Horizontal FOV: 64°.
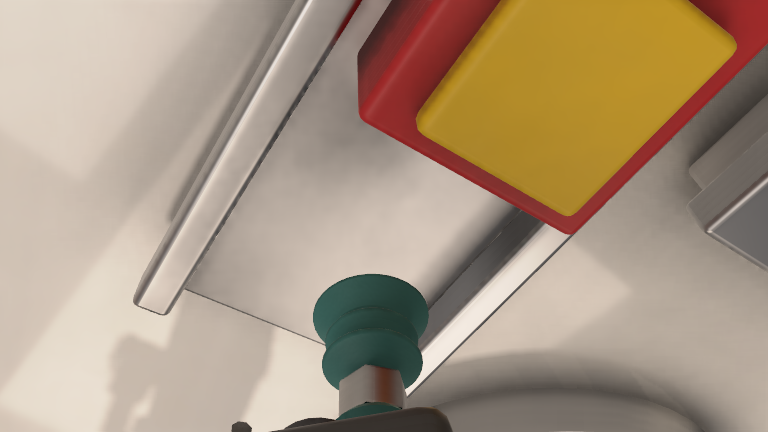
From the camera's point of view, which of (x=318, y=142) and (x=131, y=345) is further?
(x=131, y=345)

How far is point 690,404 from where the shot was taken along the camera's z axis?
231 millimetres

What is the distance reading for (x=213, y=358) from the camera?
0.206 meters

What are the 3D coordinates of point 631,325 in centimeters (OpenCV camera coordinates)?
(8.2, 3.6, 20.5)

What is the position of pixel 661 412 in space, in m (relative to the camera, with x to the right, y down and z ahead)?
(0.102, 0.072, 0.228)

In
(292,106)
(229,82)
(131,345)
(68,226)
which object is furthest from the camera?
(131,345)

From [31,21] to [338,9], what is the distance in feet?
0.243

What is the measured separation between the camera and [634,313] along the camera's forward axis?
20.2 cm

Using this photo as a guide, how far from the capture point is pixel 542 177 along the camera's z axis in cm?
10.9

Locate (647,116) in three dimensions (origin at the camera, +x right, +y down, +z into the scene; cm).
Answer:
(4.4, -1.7, 10.3)

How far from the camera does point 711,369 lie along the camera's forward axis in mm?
220

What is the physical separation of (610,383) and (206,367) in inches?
5.59

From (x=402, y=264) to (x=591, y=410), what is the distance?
0.322ft

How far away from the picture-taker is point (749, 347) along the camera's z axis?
214 mm

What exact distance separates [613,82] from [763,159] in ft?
0.220

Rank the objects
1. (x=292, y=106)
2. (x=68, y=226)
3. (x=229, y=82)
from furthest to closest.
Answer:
(x=68, y=226), (x=229, y=82), (x=292, y=106)

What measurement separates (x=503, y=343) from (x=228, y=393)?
9.7 centimetres

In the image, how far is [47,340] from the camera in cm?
19.8

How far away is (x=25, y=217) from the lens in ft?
0.557

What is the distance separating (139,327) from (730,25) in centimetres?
17.7

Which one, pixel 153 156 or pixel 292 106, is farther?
pixel 153 156

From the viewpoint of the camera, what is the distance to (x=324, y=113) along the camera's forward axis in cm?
14.2
